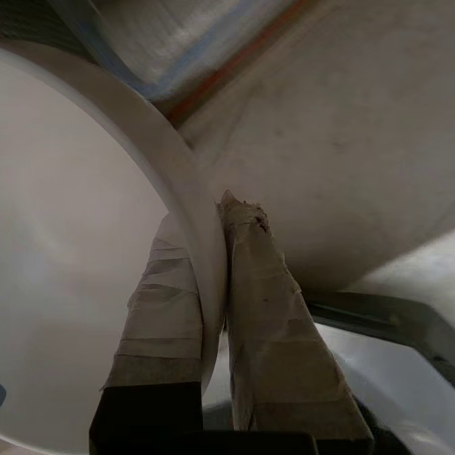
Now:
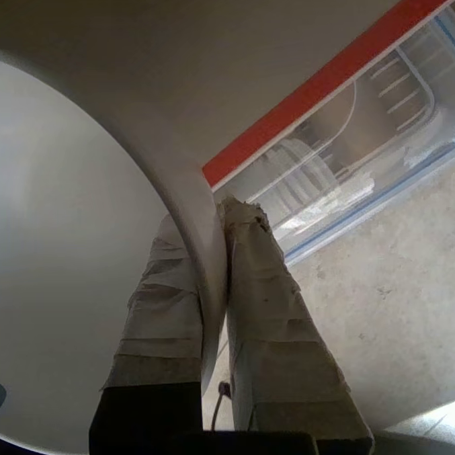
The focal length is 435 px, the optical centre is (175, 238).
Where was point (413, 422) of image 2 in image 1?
[367, 279]
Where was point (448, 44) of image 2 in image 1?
out of view
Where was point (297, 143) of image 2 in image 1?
out of view
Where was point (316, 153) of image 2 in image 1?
out of view
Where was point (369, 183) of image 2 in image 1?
out of view
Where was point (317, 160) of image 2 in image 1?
out of view
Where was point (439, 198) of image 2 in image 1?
[394, 36]
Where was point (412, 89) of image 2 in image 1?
out of view
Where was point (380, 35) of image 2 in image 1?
out of view
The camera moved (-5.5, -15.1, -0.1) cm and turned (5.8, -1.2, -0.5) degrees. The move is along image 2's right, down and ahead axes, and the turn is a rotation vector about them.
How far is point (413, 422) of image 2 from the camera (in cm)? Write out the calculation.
In image 1: (367, 279)
Lens distortion: small
With the camera's turn undone = (367, 279) rotated by (-5.8, 1.2, 0.5) degrees = (380, 326)
Parallax in y = 326 − 422 = -96 px
Pixels from centre = 326 − 238 = 88 px
Depth = (focal length × move down − pixels from centre × move ahead) ÷ parallax = (435 × (-15.1) − 88 × (-0.1)) ÷ (-96) = (-6568.5 − (-8.8)) ÷ (-96) = -6559.7 ÷ (-96) = 68.3 cm
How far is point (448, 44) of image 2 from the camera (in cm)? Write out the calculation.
In image 1: out of view, so can't triangulate
Depth ≈ 31.8 cm
